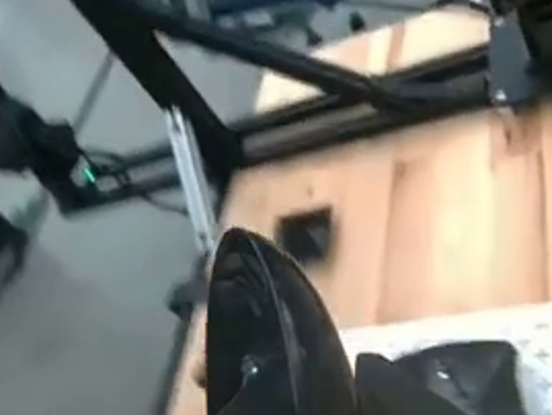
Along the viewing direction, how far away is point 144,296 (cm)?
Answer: 200.9 cm
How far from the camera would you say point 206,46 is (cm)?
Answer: 63.8 cm
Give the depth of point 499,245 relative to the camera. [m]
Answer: 0.529 m
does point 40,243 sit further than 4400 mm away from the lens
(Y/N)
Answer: N
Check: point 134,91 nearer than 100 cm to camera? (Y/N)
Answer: N
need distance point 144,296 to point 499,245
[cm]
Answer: 160.8 cm
